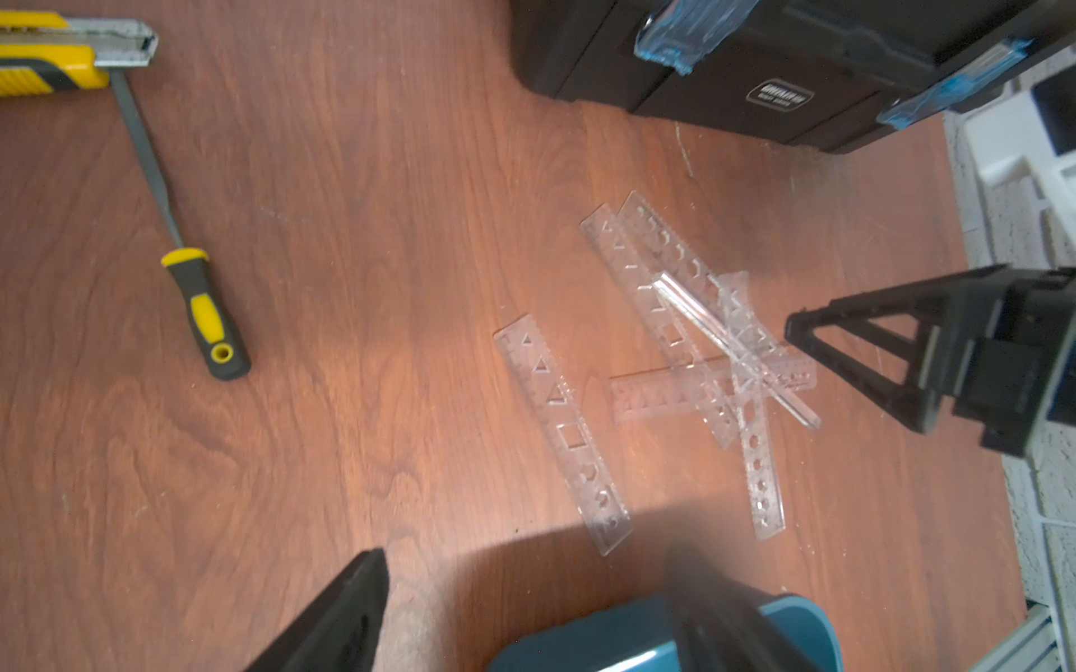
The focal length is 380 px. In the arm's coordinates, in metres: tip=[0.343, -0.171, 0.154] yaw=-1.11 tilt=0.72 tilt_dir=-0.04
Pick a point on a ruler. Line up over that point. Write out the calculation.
Ruler: at (521, 344)
Going straight down, the gripper lands at: (440, 466)
Offset right in the picture ≈ 0.051 m
Offset up in the picture ≈ 0.072 m
Picture right, in the arm's axes = (cos(yaw), sin(yaw)) = (cos(-1.11), sin(-1.11)) = (0.445, -0.896)
Picture up, in the arm's axes = (-sin(yaw), cos(yaw)) = (0.896, 0.445)
Move = offset right × picture right + offset up × picture up = 0.051 × (0.445, -0.896) + 0.072 × (0.896, 0.445) = (0.087, -0.014) m
Target = tip + move = (0.343, -0.171) + (0.087, -0.014) = (0.430, -0.185) m
Length of the move = √(0.087² + (-0.014)²) = 0.088 m
Lined up already (within 0.02 m)? 0.088 ≥ 0.02, so no
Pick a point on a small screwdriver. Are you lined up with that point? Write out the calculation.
Small screwdriver: at (214, 330)
Going straight down, the gripper lands at: (440, 466)
Offset right in the picture ≈ -0.110 m
Offset up in the picture ≈ 0.068 m
Picture right, in the arm's axes = (cos(yaw), sin(yaw)) = (cos(-1.11), sin(-1.11)) = (0.445, -0.896)
Picture up, in the arm's axes = (-sin(yaw), cos(yaw)) = (0.896, 0.445)
Move = offset right × picture right + offset up × picture up = -0.110 × (0.445, -0.896) + 0.068 × (0.896, 0.445) = (0.012, 0.129) m
Target = tip + move = (0.343, -0.171) + (0.012, 0.129) = (0.355, -0.042) m
Length of the move = √(0.012² + 0.129²) = 0.130 m
Lined up (within 0.02 m)? 0.130 ≥ 0.02, so no
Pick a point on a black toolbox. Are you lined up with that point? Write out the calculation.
Black toolbox: at (801, 80)
Going straight down, the gripper lands at: (440, 466)
Offset right in the picture ≈ 0.243 m
Offset up in the picture ≈ 0.255 m
Picture right, in the arm's axes = (cos(yaw), sin(yaw)) = (cos(-1.11), sin(-1.11)) = (0.445, -0.896)
Picture up, in the arm's axes = (-sin(yaw), cos(yaw)) = (0.896, 0.445)
Move = offset right × picture right + offset up × picture up = 0.243 × (0.445, -0.896) + 0.255 × (0.896, 0.445) = (0.337, -0.104) m
Target = tip + move = (0.343, -0.171) + (0.337, -0.104) = (0.680, -0.275) m
Length of the move = √(0.337² + (-0.104)²) = 0.353 m
Lined up (within 0.02 m)? 0.353 ≥ 0.02, so no
